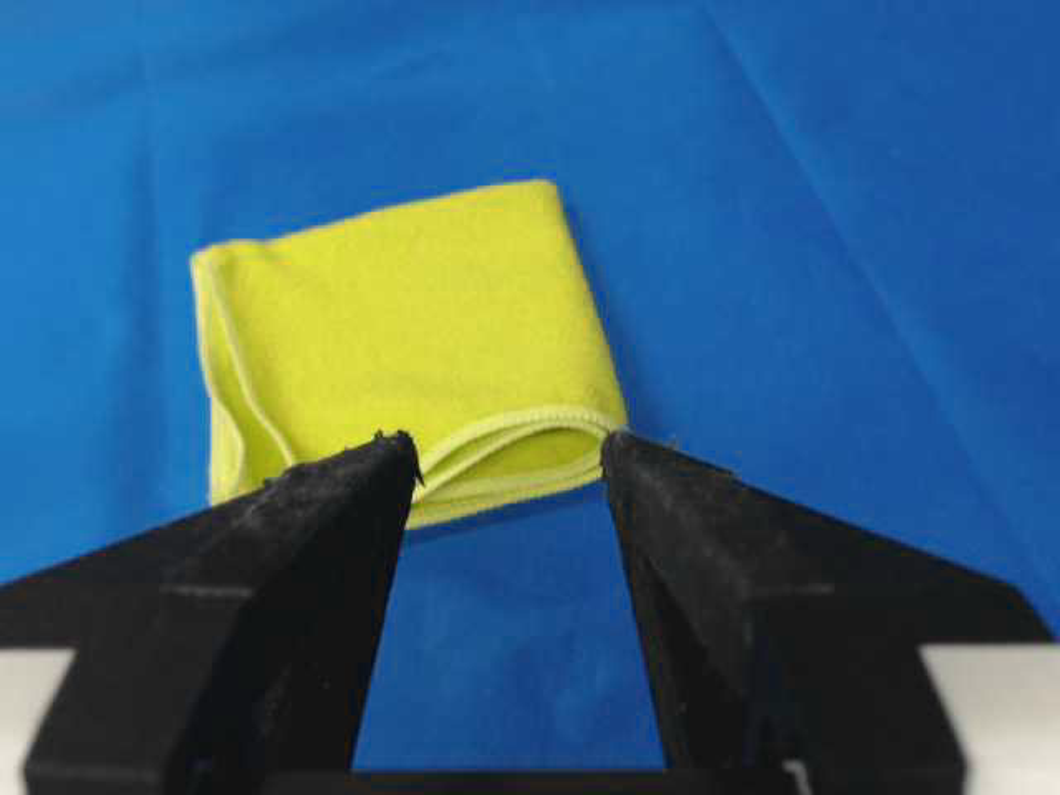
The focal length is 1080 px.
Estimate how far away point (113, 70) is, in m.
0.565
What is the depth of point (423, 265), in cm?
43.1
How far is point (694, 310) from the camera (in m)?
0.424
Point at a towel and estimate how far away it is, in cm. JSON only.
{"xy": [436, 318], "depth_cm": 41.2}
